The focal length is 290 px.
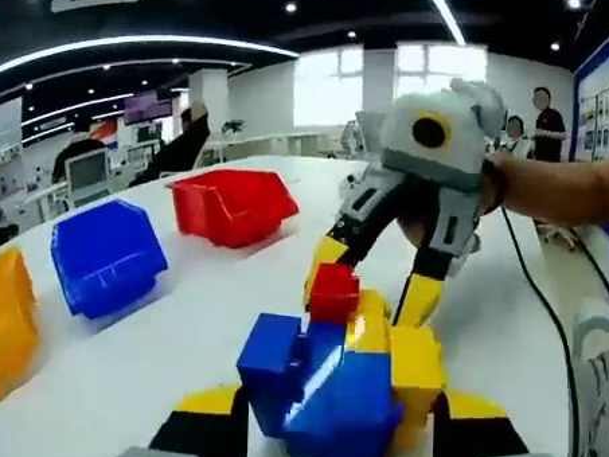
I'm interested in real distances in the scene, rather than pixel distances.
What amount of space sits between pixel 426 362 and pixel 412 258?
231 millimetres

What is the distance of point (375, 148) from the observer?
176.7 centimetres

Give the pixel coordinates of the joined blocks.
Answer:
[339, 379]

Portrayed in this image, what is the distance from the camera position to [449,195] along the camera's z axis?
185 mm

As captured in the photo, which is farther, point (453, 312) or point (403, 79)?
point (403, 79)

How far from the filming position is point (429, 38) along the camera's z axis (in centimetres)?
317.8

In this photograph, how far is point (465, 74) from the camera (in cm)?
310.3

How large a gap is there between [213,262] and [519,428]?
32.7cm

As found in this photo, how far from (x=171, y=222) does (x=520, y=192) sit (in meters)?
0.523

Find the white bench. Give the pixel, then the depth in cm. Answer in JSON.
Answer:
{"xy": [151, 359], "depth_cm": 17.7}

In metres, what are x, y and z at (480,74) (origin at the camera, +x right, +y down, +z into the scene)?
(2.327, -2.221, 2.979)

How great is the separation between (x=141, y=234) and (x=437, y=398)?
12.50 inches

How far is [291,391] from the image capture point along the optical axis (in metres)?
0.104

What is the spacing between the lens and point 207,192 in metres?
0.356

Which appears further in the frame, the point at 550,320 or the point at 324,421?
the point at 550,320

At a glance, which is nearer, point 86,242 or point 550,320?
point 550,320

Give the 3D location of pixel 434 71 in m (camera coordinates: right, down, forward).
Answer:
(1.775, -2.303, 3.342)

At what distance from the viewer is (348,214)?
0.653 feet

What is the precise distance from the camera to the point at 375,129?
1.728m
